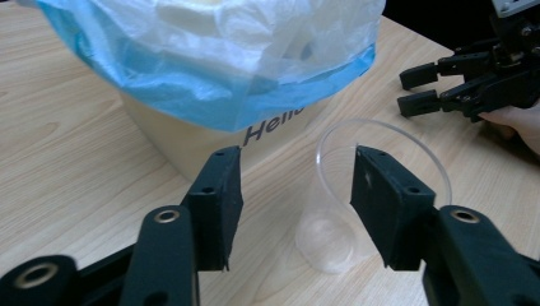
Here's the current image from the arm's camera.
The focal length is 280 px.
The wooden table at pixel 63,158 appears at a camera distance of 21.9cm.
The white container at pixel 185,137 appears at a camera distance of 17.9cm.
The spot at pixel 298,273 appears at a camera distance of 19.1cm.
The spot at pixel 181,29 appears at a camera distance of 10.9cm.
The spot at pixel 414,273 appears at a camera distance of 20.3cm.
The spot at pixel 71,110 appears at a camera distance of 25.1cm.
